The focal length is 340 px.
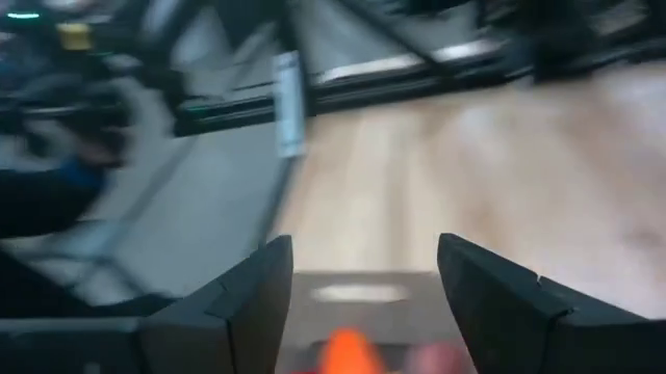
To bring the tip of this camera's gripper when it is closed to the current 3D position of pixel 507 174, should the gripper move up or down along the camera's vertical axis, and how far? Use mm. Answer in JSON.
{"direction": "up", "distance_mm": 34}

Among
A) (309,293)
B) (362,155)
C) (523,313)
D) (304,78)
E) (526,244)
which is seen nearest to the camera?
(523,313)

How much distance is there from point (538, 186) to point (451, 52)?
0.32 m

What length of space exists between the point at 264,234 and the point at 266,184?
96 mm

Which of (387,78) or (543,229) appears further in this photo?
(387,78)

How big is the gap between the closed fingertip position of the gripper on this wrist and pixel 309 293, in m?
0.13

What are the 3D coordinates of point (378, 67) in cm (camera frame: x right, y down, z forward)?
(7.7, -21.3, 58.8)

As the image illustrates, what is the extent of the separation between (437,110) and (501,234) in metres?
0.23

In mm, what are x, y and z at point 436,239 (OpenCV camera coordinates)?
(95, 46, 312)

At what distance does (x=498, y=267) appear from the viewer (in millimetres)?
79

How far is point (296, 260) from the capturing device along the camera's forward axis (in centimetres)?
33.7

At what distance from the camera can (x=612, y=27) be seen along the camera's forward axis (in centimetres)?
46.2

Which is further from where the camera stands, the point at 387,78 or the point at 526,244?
the point at 387,78

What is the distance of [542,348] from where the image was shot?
6.0 cm

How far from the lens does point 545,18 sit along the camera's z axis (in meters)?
0.44

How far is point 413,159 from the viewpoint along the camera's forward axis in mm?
405

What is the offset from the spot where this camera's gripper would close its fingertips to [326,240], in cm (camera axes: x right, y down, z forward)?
(-1.8, 3.4, 23.6)

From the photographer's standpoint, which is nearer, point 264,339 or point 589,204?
point 264,339

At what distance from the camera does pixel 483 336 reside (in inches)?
3.16

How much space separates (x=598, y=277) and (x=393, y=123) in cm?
30.0

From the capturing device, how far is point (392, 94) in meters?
0.52

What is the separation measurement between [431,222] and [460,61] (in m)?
0.31

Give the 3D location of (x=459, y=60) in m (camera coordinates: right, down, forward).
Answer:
(0.194, -0.199, 0.521)

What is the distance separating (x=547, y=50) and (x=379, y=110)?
0.780 ft

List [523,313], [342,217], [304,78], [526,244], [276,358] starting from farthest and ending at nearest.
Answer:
[304,78] > [342,217] > [526,244] > [276,358] > [523,313]

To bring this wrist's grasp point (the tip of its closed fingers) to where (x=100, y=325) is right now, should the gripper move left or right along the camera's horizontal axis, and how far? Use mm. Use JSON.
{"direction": "left", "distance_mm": 35}

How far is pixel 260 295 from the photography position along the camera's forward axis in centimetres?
7.3
